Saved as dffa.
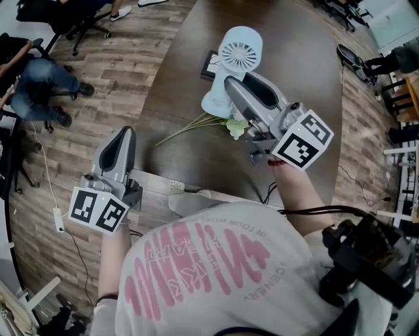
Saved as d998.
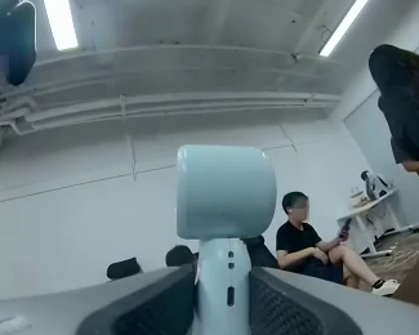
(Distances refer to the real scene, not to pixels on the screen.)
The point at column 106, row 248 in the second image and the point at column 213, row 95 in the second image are 2.18 metres apart.
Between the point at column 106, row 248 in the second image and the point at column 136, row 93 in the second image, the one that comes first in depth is the point at column 106, row 248 in the second image.
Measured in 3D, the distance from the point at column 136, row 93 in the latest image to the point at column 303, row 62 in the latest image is 3.14 metres.
